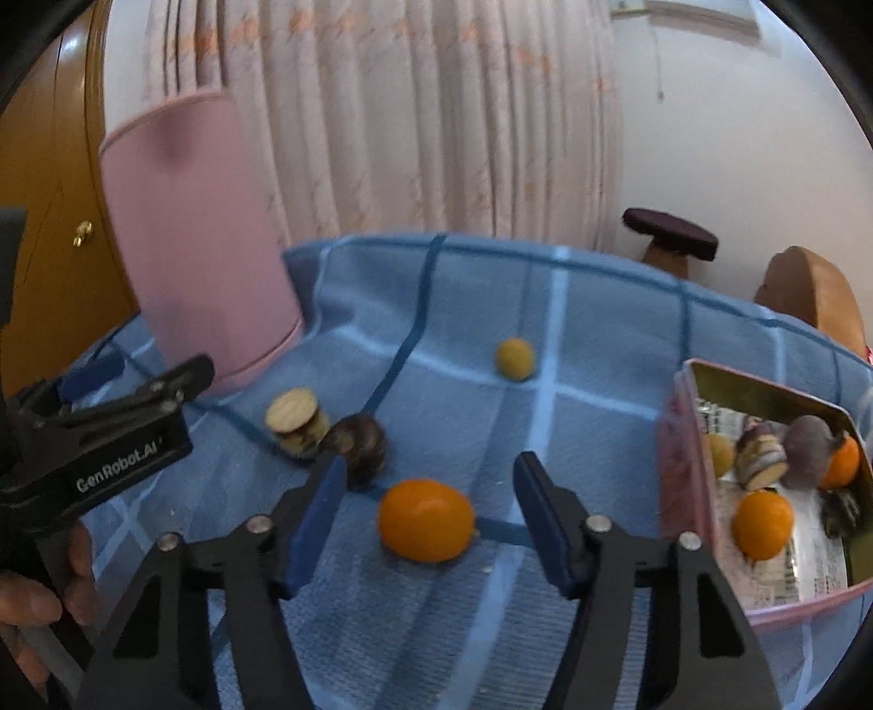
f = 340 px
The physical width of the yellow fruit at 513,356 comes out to 26 mm.
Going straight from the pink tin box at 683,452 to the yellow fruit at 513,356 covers 122 mm.
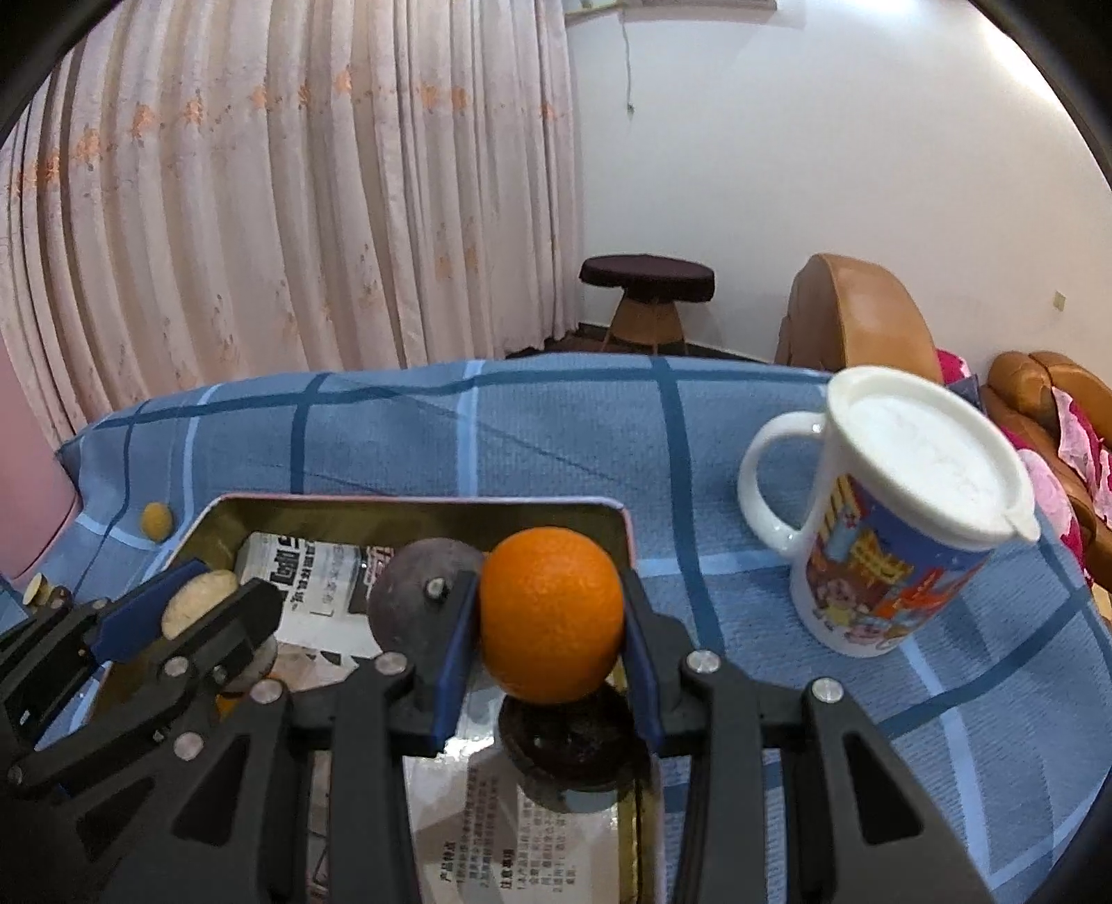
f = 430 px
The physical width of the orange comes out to 34 mm.
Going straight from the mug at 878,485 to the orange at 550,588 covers 100 mm.
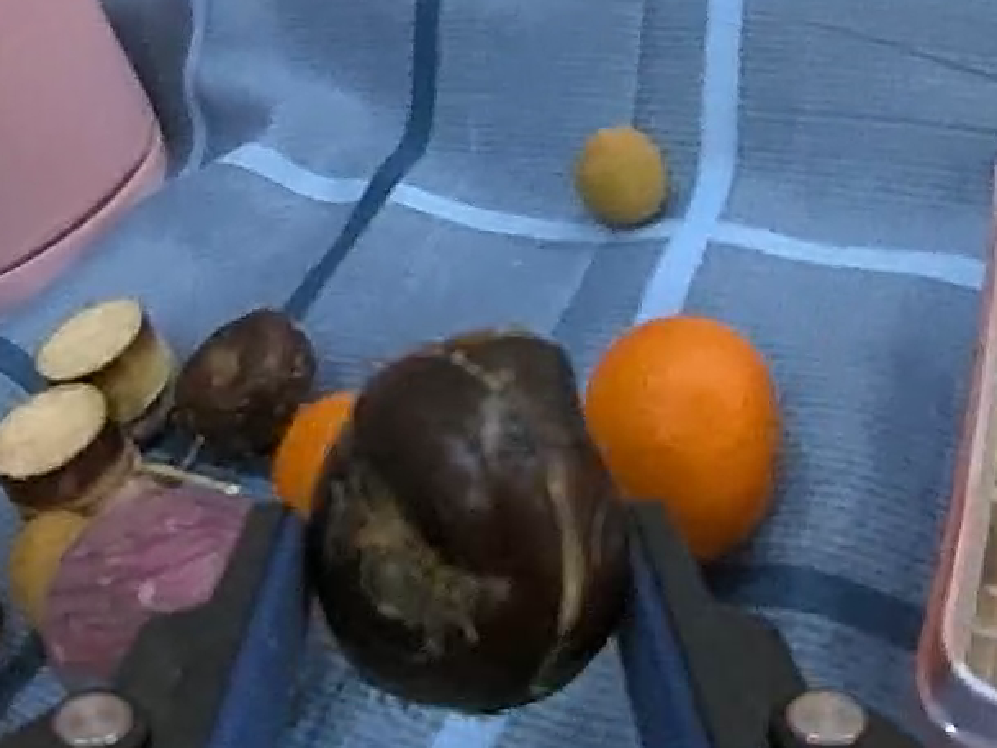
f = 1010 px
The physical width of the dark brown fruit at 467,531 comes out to 35 mm.
